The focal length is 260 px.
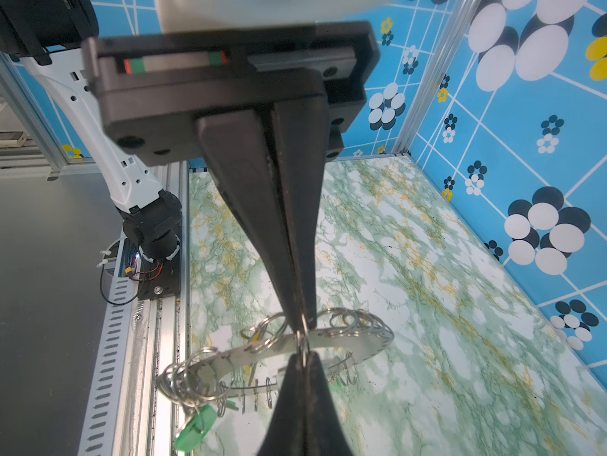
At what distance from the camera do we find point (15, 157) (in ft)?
2.041

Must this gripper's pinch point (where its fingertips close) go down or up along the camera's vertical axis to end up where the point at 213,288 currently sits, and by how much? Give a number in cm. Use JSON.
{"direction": "down", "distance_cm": 6.1}

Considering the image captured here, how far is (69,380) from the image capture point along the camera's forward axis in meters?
0.376

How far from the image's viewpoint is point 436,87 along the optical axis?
2.535 ft

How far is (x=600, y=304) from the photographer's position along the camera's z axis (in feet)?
1.626

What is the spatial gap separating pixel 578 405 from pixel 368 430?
0.384 m

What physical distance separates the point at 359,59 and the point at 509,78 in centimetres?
71.8

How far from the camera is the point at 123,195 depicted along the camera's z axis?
0.370 meters

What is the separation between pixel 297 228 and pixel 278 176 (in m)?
0.020

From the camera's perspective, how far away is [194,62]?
0.085 m

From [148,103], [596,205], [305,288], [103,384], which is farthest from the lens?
[596,205]

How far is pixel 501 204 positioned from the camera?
645 mm

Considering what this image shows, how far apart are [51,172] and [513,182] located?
111.4 cm

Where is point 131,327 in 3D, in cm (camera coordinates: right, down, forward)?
(-28.8, 15.6, 42.9)

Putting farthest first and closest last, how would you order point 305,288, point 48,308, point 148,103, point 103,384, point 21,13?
point 48,308 → point 103,384 → point 21,13 → point 305,288 → point 148,103

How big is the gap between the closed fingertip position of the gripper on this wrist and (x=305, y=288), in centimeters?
2.6

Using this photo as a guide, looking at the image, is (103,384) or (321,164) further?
(103,384)

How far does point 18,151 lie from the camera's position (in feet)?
2.084

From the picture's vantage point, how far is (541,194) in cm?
56.5

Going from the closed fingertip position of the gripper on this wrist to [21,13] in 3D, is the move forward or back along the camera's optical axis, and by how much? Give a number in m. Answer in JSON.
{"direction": "forward", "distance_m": 0.145}

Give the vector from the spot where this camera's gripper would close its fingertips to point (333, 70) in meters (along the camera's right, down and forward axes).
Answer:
(0.014, -0.108, 0.007)

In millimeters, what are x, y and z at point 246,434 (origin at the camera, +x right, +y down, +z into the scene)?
(-13, 45, 61)

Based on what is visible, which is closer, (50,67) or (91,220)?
(50,67)

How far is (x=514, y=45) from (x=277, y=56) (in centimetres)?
76.2

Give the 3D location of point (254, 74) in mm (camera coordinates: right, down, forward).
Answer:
(-17, -51, 89)

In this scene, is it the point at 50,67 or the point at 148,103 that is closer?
the point at 148,103

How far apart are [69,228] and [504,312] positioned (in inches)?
36.34
